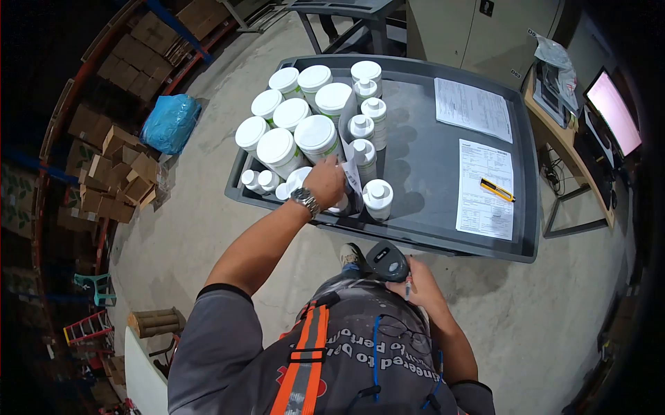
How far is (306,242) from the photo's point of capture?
1.425 m

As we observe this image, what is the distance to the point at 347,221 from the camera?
54.3cm

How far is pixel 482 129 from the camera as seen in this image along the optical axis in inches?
20.96

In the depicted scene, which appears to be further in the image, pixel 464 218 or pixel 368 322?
pixel 464 218

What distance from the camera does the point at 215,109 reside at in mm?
2043

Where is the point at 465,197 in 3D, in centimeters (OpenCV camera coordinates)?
(41.4, -4.5, 52.7)

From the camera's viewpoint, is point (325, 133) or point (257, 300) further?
point (257, 300)

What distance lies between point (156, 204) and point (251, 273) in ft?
8.040

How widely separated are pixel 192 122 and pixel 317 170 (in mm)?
2397

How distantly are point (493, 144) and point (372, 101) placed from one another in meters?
0.468

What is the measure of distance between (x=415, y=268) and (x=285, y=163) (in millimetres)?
382

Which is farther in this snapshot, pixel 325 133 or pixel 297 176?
pixel 297 176

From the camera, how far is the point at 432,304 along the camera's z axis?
323 mm

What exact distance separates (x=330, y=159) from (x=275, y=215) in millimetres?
181

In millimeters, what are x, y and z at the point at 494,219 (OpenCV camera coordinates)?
(512, 21, 491)

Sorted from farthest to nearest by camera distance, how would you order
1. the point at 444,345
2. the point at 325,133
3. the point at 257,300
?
1. the point at 257,300
2. the point at 325,133
3. the point at 444,345

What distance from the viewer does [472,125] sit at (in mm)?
544

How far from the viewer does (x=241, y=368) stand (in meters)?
0.160

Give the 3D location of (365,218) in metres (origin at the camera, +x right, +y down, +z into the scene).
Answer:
(0.114, 0.017, 0.592)

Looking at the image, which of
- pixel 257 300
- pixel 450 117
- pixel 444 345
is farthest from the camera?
pixel 257 300

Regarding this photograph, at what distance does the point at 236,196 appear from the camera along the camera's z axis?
2.085 ft

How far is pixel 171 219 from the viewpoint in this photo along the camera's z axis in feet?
5.885

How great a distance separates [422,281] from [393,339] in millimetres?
125
